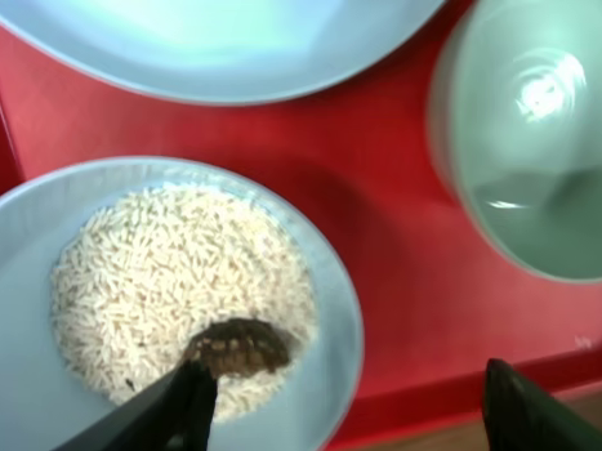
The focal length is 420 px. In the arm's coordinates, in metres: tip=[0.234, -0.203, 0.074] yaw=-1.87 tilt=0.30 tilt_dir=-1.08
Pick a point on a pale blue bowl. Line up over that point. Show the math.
Pale blue bowl: at (14, 405)
Going straight down, the gripper lands at: (304, 265)
Gap right in the picture ≈ -0.097 m
Gap up in the picture ≈ -0.031 m
Picture right, in the arm's axes = (cos(yaw), sin(yaw)) = (cos(-1.87), sin(-1.87)) = (-0.295, -0.956)
Picture up, in the arm's axes = (-sin(yaw), cos(yaw)) = (0.956, -0.295)
Move = gap right × picture right + gap up × picture up = -0.097 × (-0.295, -0.956) + (-0.031) × (0.956, -0.295) = (-0.001, 0.102) m
Goal = tip + move = (0.234, -0.203) + (-0.001, 0.102) = (0.233, -0.101) m
Length of the move = √((-0.001)² + 0.102²) = 0.102 m
Lined up before moving (within 0.02 m)? 0.102 ≥ 0.02, so no
